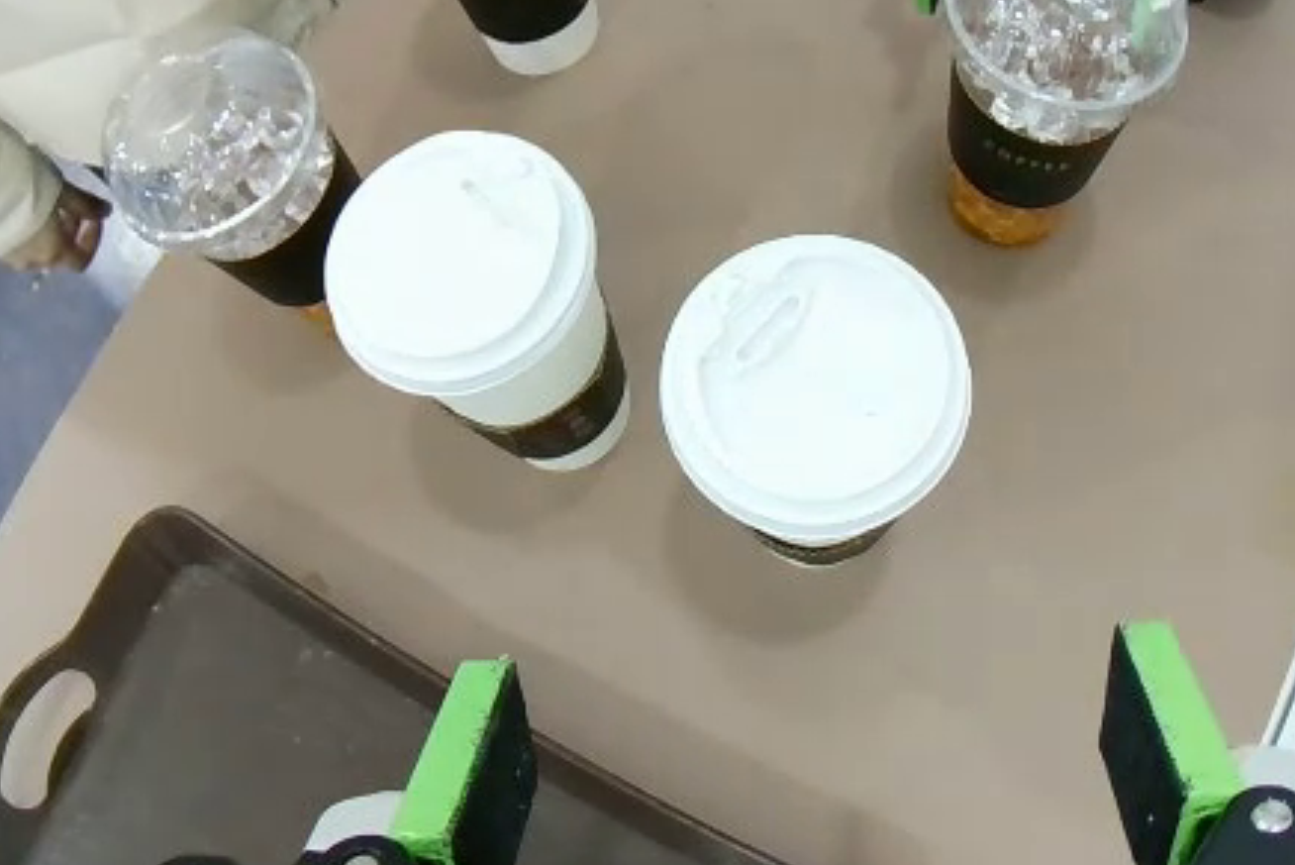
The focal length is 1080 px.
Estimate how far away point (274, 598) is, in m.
0.448
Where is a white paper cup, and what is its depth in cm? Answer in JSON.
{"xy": [461, 254], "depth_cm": 30.9}
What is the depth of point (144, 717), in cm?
44.2
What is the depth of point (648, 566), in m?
0.445
